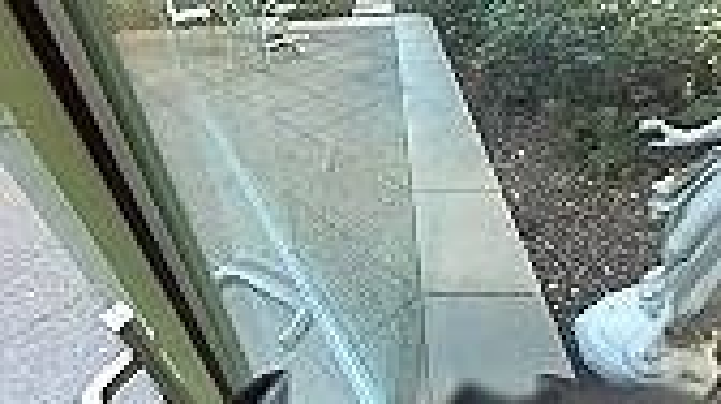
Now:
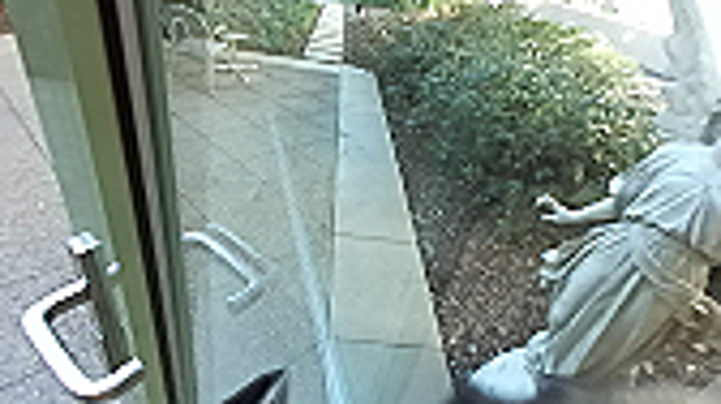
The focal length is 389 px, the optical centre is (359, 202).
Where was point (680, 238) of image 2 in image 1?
out of view
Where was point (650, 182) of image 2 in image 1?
out of view
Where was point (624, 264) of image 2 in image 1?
out of view
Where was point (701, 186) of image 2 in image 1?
out of view
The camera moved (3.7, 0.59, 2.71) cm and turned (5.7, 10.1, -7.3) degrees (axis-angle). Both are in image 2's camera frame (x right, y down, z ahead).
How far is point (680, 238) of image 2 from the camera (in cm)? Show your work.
Same point in image 1: out of view, so can't triangulate
Depth ≈ 86.9 cm
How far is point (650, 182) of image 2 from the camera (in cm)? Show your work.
Same point in image 1: out of view, so can't triangulate
Depth ≈ 89.2 cm
